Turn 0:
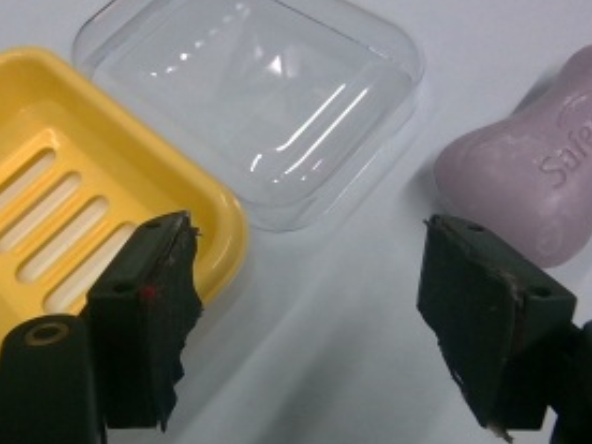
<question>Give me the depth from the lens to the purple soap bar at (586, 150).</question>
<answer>0.144 metres</answer>
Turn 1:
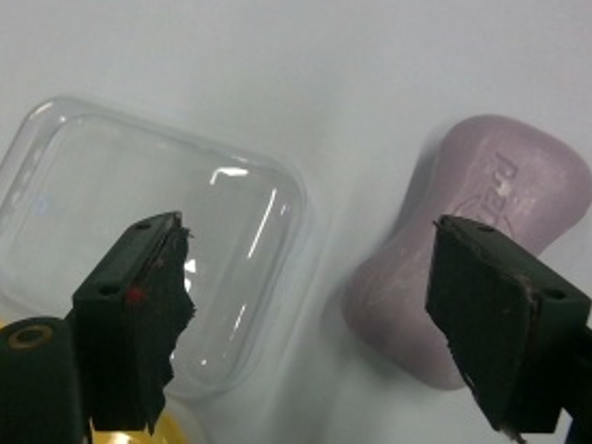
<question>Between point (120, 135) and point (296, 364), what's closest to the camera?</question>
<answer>point (296, 364)</answer>
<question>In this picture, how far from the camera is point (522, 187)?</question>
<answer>0.150 metres</answer>
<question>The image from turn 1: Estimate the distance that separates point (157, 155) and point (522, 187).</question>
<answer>0.144 metres</answer>
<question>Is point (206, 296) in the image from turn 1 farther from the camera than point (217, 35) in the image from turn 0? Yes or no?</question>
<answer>no</answer>
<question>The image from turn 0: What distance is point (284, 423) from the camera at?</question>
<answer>0.145 metres</answer>
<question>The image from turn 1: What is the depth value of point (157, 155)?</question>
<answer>0.204 metres</answer>
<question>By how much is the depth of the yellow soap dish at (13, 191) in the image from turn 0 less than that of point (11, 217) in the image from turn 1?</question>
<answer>0.029 metres</answer>
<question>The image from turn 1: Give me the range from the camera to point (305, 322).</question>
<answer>0.178 metres</answer>
